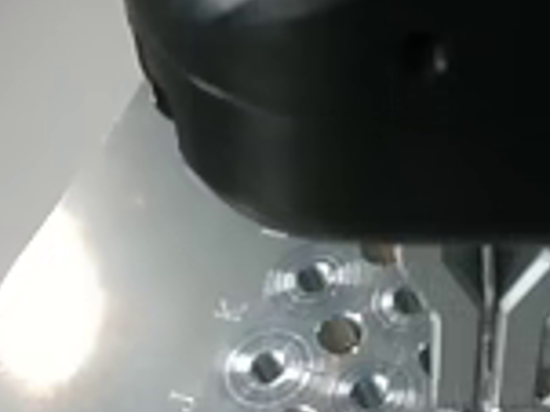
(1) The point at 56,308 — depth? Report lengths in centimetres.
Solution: about 22.0 cm
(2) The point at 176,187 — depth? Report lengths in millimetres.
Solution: about 232 mm
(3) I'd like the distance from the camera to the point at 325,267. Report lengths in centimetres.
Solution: about 20.7 cm
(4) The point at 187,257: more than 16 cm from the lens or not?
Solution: yes
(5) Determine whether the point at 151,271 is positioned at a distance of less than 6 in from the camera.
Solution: no
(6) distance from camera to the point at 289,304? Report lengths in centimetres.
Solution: about 20.4 cm
